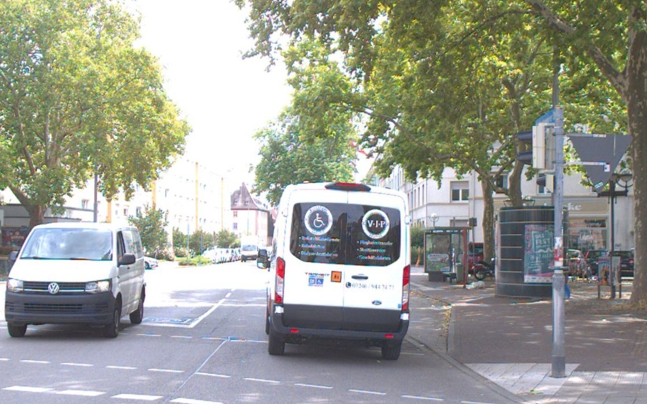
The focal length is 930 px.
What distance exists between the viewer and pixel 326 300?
12.6m

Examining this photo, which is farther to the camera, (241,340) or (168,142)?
(168,142)

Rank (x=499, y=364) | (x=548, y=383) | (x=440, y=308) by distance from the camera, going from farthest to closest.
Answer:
(x=440, y=308) → (x=499, y=364) → (x=548, y=383)

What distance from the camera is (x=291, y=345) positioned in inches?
536

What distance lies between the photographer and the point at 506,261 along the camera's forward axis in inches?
1161

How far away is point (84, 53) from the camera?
50463 millimetres

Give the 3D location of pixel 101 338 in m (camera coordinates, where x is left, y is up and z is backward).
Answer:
(3.81, -2.24, -15.76)

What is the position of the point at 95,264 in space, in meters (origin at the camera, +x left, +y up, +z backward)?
(3.98, -1.05, -16.01)

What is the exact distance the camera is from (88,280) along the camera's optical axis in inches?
615

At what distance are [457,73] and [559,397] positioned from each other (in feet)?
74.6

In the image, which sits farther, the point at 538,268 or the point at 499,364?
the point at 538,268

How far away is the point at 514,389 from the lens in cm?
1124

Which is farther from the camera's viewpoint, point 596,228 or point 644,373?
point 596,228

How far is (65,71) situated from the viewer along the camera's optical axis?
4967cm

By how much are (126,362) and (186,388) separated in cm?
259

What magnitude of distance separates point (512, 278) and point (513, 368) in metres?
16.5

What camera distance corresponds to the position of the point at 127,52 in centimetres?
5190

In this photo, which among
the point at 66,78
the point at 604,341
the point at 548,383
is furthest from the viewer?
the point at 66,78

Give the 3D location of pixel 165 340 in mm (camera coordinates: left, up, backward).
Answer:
(2707, -2251, -15685)

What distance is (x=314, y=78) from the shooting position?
4107 centimetres

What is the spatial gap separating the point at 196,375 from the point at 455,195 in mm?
69751

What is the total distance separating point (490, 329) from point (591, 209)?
48.0 metres

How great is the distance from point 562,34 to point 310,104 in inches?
504
